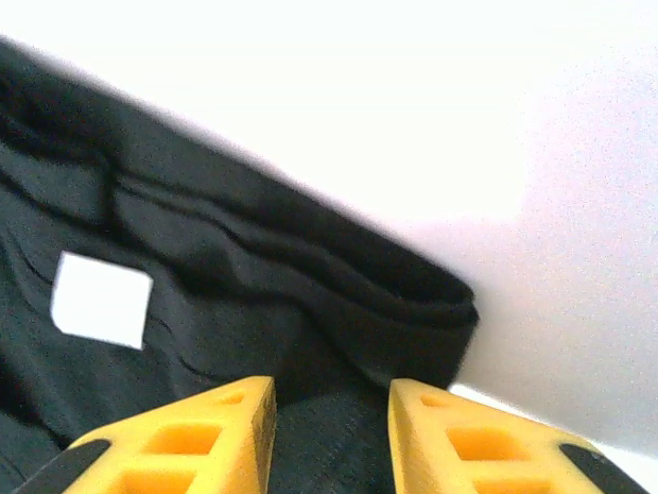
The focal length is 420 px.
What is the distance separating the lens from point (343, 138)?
0.313ft

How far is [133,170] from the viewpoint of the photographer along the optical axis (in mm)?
122

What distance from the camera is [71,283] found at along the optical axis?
0.432 ft

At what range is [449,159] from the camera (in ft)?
0.281

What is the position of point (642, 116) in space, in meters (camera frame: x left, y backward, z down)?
(-0.052, -0.069, -0.022)

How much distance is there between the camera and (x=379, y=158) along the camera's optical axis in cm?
9.3

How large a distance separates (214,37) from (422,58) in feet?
0.179

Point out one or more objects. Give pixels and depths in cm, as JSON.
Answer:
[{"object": "white label", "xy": [100, 301], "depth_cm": 13.1}]

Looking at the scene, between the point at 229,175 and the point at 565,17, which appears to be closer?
the point at 565,17

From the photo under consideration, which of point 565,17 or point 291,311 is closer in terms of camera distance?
point 565,17

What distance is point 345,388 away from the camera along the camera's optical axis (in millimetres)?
100

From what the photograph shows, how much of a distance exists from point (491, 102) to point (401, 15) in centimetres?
2.5

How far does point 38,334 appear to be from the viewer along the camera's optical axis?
148mm

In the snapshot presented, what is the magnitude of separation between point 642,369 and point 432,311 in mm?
40

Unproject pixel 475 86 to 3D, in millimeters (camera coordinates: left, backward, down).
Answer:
(-28, -80, -31)

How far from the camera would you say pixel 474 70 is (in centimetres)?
7.9
